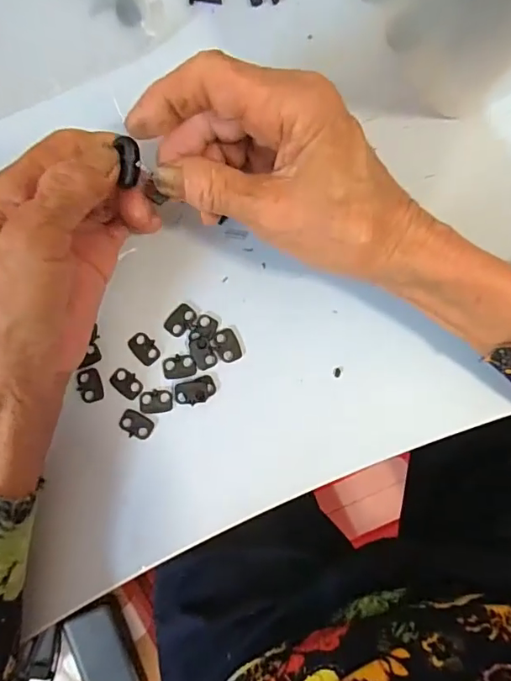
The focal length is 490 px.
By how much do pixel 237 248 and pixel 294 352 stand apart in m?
0.07

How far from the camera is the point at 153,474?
0.27m

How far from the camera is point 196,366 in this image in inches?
10.82

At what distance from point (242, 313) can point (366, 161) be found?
11.0cm

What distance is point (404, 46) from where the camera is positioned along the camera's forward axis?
0.892ft

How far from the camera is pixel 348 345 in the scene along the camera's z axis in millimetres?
273

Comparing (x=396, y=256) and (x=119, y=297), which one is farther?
(x=119, y=297)

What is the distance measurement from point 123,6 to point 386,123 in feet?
0.54

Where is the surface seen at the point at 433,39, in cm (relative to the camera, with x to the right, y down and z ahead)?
(9.7, -16.4, 26.9)

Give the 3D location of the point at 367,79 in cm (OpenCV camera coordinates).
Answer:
(6.3, -14.6, 27.5)

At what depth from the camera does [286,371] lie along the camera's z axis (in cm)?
27.5

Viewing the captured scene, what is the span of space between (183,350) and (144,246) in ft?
0.21

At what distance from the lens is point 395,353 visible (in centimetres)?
27.0

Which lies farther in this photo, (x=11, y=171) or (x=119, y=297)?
(x=119, y=297)

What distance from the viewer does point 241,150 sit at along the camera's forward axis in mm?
237

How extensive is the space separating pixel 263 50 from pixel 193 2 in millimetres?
50

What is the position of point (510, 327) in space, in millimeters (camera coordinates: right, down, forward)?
(113, -6, 219)

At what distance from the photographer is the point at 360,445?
269 millimetres

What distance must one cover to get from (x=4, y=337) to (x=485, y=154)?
26.2 cm

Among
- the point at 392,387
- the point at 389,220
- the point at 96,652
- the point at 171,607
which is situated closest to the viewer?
the point at 389,220

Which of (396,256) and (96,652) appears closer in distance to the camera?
(396,256)

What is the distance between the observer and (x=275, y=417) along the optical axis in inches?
10.81

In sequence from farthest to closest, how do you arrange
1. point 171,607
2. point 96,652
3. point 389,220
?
point 96,652 > point 171,607 > point 389,220
